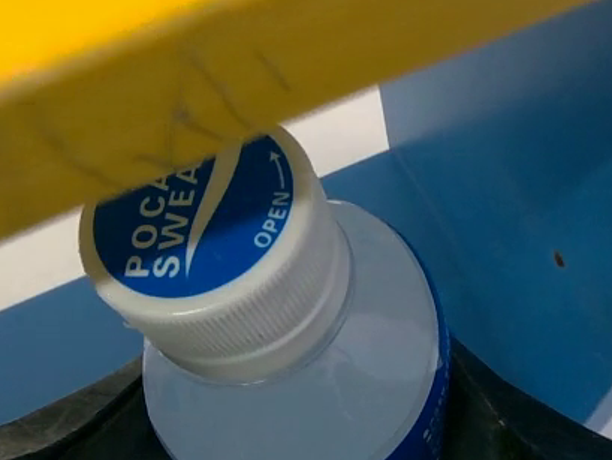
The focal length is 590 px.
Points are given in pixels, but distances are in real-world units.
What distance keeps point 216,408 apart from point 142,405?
0.01m

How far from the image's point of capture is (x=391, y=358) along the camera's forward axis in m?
0.10

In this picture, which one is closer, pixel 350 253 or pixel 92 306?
pixel 350 253

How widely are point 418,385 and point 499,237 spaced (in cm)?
13.8

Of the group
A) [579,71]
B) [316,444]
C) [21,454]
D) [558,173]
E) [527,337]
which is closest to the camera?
[21,454]

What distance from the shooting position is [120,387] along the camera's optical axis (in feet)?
0.33

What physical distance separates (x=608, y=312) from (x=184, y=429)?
0.11 meters

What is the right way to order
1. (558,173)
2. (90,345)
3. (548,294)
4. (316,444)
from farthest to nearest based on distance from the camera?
(90,345)
(548,294)
(558,173)
(316,444)

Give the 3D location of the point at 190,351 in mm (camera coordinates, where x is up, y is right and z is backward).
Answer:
(-17, -16, -80)

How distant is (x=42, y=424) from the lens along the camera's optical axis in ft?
0.28

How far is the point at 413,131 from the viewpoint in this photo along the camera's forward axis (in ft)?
0.95

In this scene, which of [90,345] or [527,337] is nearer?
[527,337]

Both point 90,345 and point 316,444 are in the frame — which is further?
point 90,345

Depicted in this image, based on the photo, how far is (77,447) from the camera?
0.255 feet

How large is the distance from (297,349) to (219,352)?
0.01m

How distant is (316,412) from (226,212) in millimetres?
38

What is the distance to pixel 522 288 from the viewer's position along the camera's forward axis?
0.21 metres

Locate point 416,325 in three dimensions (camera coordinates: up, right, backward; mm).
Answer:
(-17, 19, -100)

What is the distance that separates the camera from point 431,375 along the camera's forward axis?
0.10m

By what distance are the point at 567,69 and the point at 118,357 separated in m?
0.28

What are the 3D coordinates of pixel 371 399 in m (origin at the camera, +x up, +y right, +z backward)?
(-0.028, 0.011, -0.094)

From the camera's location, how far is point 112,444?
9.0 cm

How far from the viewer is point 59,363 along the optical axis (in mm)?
334
